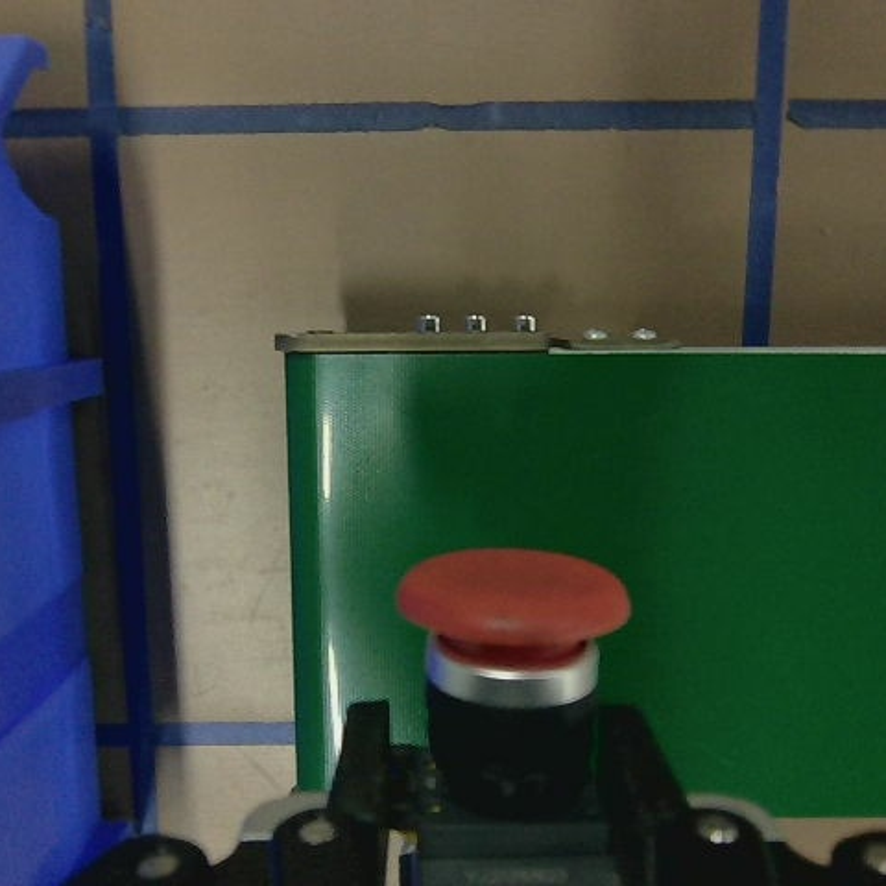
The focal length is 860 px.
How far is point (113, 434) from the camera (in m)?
0.328
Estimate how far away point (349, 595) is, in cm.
26.6
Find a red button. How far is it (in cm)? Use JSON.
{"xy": [486, 598], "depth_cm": 14.6}
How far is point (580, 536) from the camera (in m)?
0.263
